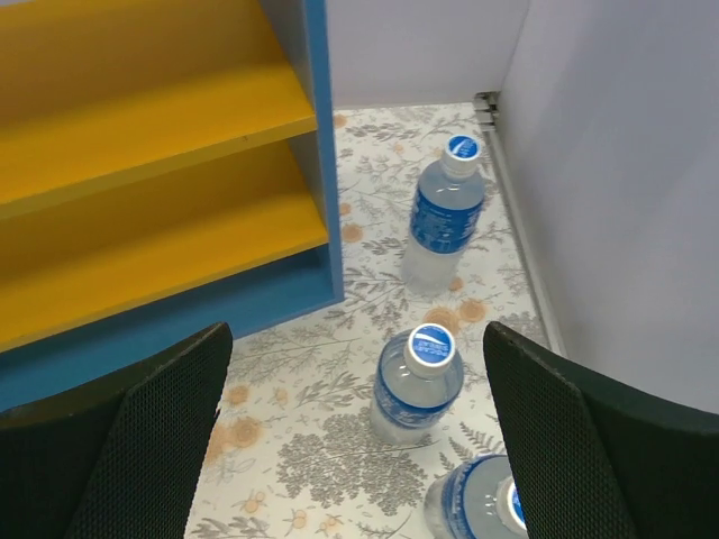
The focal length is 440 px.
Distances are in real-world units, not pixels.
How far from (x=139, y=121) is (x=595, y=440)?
28.6 centimetres

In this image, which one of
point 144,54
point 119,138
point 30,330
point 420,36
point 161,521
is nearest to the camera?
point 161,521

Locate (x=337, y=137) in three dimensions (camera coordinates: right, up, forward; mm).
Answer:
(-32, 198, 637)

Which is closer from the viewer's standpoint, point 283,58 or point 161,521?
point 161,521

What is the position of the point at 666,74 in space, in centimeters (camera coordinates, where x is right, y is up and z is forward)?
(24.0, 15.6, 34.1)

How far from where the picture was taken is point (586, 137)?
0.453 meters

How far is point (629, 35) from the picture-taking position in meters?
0.381

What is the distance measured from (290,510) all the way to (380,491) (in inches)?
3.38

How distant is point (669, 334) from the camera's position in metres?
0.355

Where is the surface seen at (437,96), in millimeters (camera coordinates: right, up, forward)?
(122, 279, 688)

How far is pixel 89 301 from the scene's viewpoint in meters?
0.353

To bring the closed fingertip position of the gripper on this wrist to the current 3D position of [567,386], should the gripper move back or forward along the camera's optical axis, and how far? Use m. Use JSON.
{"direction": "back", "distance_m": 0.060}

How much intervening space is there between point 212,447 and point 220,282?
180 millimetres

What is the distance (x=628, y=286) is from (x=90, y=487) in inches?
17.33

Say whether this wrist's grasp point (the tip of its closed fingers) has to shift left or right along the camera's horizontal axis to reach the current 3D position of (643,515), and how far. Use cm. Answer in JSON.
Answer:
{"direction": "right", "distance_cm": 4.5}

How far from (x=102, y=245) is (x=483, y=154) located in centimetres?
49.5

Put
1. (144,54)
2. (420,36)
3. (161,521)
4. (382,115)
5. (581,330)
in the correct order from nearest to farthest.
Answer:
(161,521) < (144,54) < (581,330) < (420,36) < (382,115)

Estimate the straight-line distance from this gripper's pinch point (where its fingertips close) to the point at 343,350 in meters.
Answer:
0.342

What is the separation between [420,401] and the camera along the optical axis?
29.5 cm

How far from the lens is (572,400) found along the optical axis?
8.6 centimetres

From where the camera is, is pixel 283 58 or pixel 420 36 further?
pixel 420 36

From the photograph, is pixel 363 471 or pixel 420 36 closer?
pixel 363 471

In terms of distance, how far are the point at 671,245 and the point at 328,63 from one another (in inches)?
11.77

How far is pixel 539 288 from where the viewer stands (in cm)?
52.8

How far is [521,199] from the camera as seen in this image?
23.83 inches

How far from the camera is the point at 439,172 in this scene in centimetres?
37.3

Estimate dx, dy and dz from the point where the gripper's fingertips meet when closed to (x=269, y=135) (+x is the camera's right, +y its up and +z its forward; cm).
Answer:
(-5.4, 10.4, 12.0)
